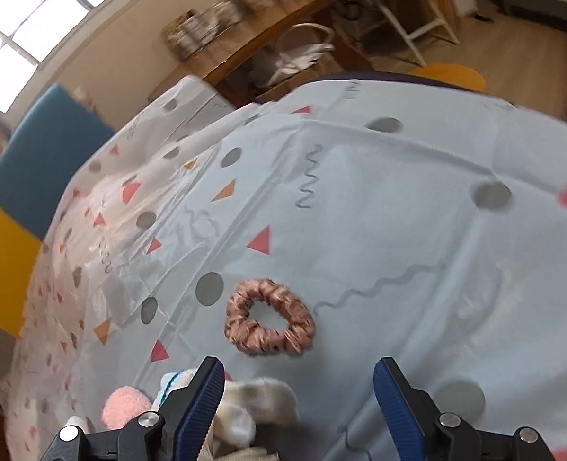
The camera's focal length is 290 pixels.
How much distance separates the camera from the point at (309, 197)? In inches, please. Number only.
9.6
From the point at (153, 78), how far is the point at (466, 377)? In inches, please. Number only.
48.7
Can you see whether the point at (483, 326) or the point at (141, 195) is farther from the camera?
point at (141, 195)
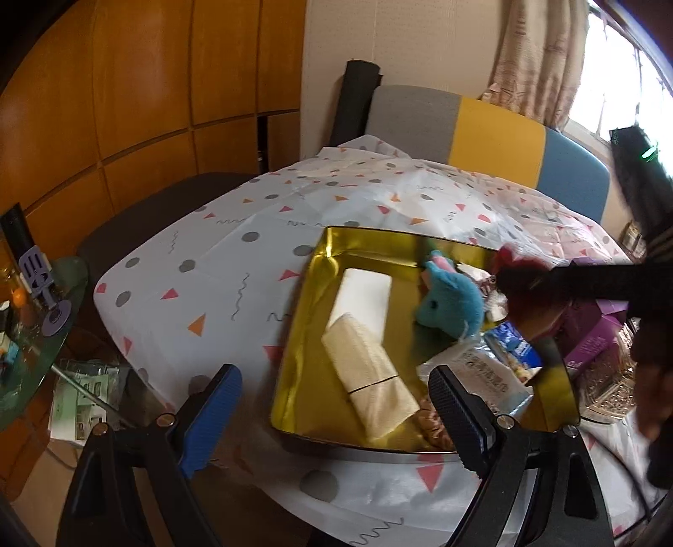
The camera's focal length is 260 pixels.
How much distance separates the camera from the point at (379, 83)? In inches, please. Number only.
36.5
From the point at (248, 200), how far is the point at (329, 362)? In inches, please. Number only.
17.3
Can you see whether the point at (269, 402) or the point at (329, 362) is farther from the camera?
point at (329, 362)
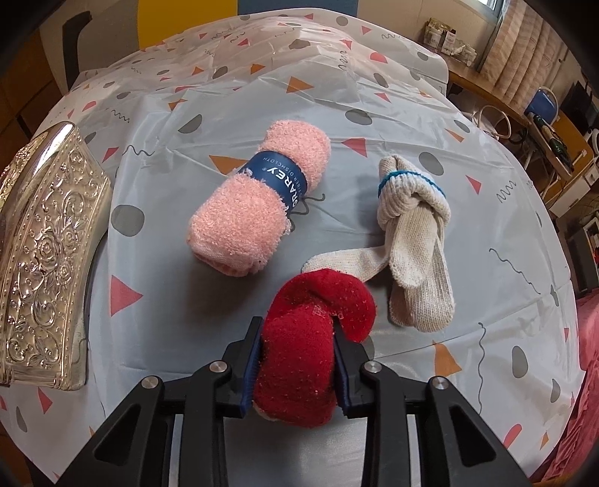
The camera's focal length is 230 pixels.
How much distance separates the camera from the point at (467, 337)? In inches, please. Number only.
5.0
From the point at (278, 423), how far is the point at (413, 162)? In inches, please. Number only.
9.6
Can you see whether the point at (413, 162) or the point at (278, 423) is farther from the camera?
point at (413, 162)
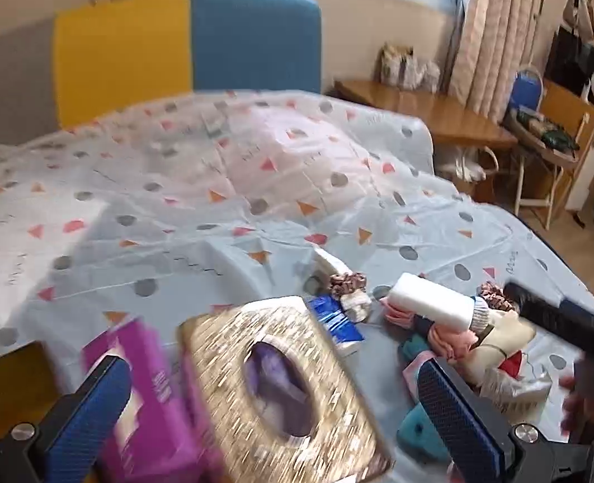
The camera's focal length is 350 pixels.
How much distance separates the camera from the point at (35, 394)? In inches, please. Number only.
10.3
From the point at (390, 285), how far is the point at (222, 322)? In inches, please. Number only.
10.7
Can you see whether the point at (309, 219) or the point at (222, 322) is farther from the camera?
point at (309, 219)
